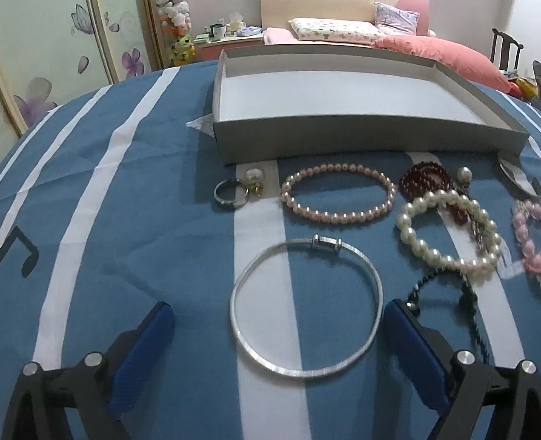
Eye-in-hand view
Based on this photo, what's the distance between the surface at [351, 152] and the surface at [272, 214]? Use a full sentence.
The surface at [272, 214] lies at a distance from the surface at [351, 152] of about 80 millimeters.
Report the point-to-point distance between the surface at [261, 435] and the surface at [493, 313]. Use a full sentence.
From the surface at [261, 435] to the surface at [493, 313] it is 137 millimeters.
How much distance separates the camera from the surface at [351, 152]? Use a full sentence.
The surface at [351, 152] is at a depth of 181 millimeters.
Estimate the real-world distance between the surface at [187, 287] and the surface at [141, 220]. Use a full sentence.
The estimated distance from the surface at [141, 220] to the surface at [187, 287] is 59 millimeters.
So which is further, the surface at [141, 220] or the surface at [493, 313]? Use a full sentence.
Comparing the surface at [493, 313] and the surface at [141, 220], the more distant object is the surface at [141, 220].
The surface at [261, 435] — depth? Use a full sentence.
The surface at [261, 435] sits 79 millimeters from the camera.
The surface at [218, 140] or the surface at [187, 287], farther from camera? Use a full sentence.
Given the surface at [218, 140] and the surface at [187, 287], the farther one from the lens is the surface at [218, 140].
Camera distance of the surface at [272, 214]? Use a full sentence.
The surface at [272, 214] lies at roughly 149 millimeters from the camera.
